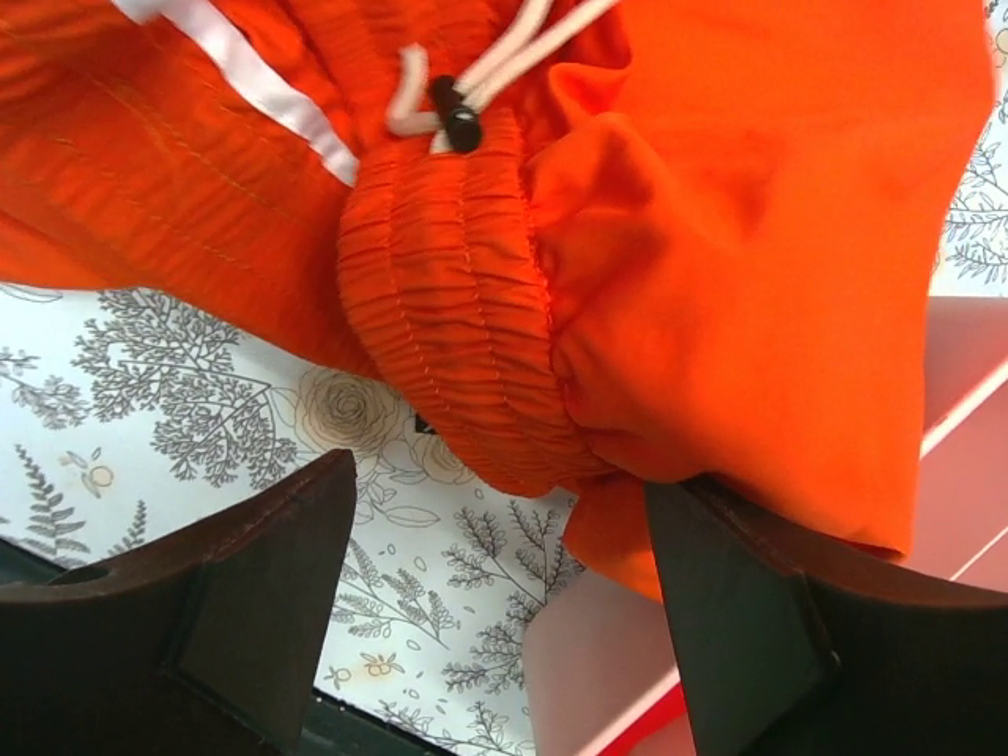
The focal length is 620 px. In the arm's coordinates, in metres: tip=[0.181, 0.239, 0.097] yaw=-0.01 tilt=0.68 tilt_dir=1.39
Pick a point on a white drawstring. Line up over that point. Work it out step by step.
White drawstring: at (512, 54)
Spot straight below the gripper: (498, 464)
Gap right in the picture ≈ 0.003 m
Gap up in the picture ≈ 0.093 m
Picture right, in the arm's axes = (cos(yaw), sin(yaw)) = (cos(-0.01), sin(-0.01)) = (1.000, -0.010)
Picture up, in the arm's axes = (-sin(yaw), cos(yaw)) = (0.010, 1.000)
Move = gap right · picture right + gap up · picture up = 0.003 · (1.000, -0.010) + 0.093 · (0.010, 1.000) = (0.004, 0.093) m
Goal = tip + move = (0.181, 0.239) + (0.004, 0.093) = (0.185, 0.332) m
Distance to move = √(0.004² + 0.093²) = 0.093 m
Lined up before moving (within 0.02 m)? 0.093 ≥ 0.02, so no
